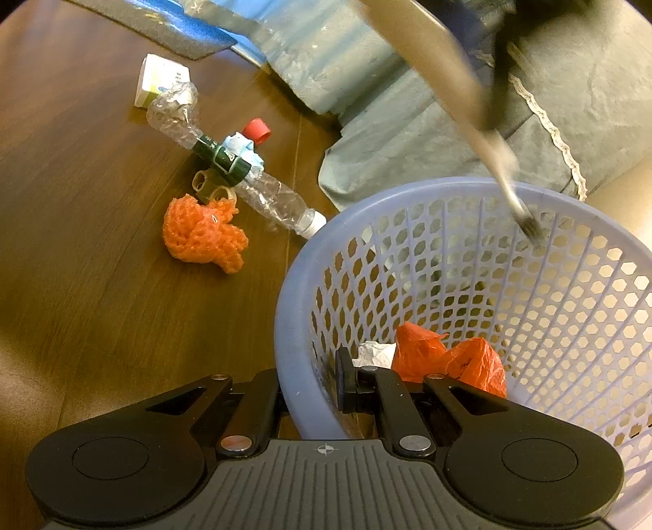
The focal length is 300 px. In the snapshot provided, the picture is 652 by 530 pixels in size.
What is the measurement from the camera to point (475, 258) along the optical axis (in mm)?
206

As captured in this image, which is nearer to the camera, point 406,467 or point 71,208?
point 406,467

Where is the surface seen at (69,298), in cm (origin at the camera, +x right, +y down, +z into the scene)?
(-14.8, 1.3, 12.9)

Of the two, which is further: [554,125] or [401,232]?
[554,125]

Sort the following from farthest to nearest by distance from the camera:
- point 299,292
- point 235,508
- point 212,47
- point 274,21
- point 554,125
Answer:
1. point 274,21
2. point 212,47
3. point 554,125
4. point 299,292
5. point 235,508

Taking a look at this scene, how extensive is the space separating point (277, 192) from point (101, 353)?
202mm

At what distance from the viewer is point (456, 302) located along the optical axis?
0.22m

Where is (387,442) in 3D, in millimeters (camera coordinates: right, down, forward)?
(13, 34, 55)

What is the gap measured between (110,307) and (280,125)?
18.39 inches

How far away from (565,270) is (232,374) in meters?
0.25

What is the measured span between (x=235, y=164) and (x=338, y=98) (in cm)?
52.5

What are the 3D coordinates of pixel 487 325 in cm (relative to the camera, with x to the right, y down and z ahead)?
(14.5, 4.3, 23.8)

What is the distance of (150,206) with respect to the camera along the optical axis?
208 mm

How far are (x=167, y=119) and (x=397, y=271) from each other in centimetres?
23.0

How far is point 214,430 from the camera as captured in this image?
6.3 cm

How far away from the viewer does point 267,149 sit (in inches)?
16.15

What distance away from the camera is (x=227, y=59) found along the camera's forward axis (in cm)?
53.1

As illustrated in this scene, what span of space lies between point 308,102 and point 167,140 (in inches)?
18.04

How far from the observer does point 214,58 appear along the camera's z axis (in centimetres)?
48.4

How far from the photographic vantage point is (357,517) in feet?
0.11

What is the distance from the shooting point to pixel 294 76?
0.60m

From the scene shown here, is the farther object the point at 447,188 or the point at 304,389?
the point at 447,188

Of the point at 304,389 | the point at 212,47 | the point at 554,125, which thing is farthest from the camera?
the point at 212,47
